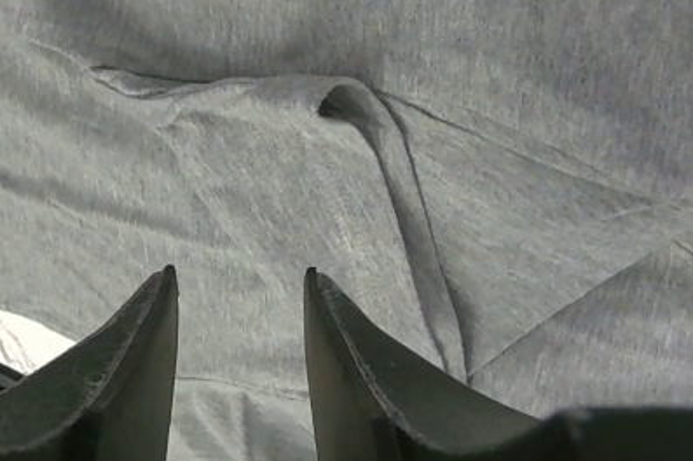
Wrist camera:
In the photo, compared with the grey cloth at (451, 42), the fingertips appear lower.
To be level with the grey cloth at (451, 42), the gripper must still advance 9.1 centimetres.
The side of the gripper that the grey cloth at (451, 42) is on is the right.
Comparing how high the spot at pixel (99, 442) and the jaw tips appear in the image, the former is lower.
